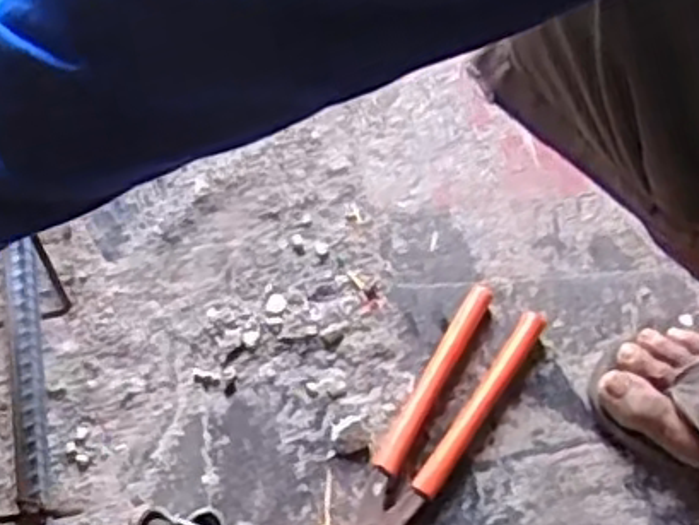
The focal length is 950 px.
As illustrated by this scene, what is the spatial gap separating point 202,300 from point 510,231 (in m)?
0.243

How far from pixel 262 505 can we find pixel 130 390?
0.400 feet

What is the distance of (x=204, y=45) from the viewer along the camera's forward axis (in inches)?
12.66

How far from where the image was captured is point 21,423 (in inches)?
15.92

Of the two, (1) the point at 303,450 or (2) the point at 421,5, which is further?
(1) the point at 303,450

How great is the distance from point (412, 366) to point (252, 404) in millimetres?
118

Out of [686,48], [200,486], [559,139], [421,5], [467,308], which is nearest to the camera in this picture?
[421,5]

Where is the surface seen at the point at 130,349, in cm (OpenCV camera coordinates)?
(-15.7, 6.3, 66.6)

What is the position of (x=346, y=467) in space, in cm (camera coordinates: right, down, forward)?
(-0.3, 14.1, 64.9)

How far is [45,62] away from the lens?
0.324 meters

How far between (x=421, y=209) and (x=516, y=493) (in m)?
0.226

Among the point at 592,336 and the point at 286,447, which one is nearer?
the point at 286,447

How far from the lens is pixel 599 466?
0.681m

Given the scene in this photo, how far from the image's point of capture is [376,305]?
707mm

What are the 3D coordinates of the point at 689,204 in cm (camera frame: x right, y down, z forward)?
(13.1, -2.2, 39.6)

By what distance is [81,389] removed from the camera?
0.646 meters

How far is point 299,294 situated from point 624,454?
25.1 cm

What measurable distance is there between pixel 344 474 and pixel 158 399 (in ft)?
0.456

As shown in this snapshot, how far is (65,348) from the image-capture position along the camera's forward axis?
0.660m

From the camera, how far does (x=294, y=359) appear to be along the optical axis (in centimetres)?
67.8

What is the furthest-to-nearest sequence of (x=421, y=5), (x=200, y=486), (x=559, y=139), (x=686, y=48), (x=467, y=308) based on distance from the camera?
(x=467, y=308), (x=200, y=486), (x=559, y=139), (x=686, y=48), (x=421, y=5)

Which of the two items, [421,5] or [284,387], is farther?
[284,387]

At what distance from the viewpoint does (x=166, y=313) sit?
0.682m
